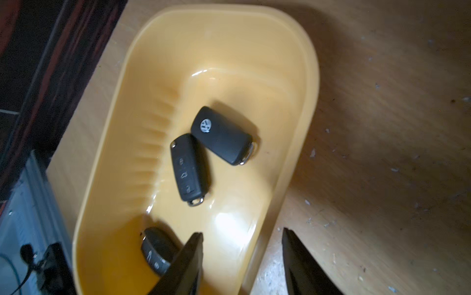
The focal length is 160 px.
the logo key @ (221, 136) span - 6.7 cm
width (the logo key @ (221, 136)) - 3.3 cm
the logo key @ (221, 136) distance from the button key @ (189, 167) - 4.5 cm
